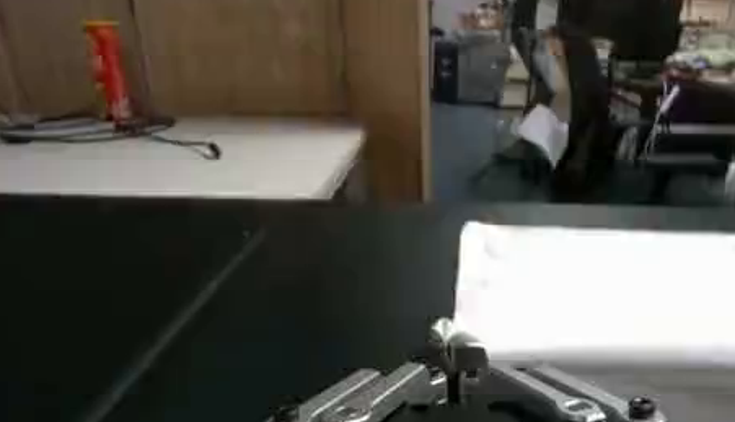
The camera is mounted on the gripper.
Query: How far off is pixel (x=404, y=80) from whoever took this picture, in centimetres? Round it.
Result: 111 centimetres from the camera.
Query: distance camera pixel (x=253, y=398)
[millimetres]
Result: 336 millimetres.
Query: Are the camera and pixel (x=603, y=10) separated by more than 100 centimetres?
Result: yes
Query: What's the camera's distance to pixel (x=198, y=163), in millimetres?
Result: That's 917 millimetres.
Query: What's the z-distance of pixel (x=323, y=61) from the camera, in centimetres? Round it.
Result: Pixel (x=323, y=61) sits about 139 centimetres away.
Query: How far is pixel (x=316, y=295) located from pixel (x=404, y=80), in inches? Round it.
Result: The distance is about 29 inches.
